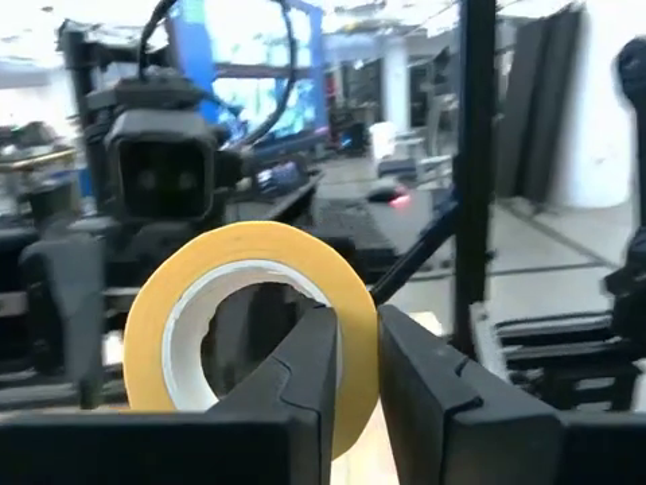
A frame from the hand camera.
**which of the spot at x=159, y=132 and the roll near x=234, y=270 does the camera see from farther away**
The spot at x=159, y=132.

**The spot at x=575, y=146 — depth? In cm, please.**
Around 341.0 cm.

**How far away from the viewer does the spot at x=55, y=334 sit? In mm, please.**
Around 188 mm.

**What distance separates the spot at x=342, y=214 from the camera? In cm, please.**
Around 102.7 cm.

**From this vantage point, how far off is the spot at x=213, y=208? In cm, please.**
Around 22.3 cm.

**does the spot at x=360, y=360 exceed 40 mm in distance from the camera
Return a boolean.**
True

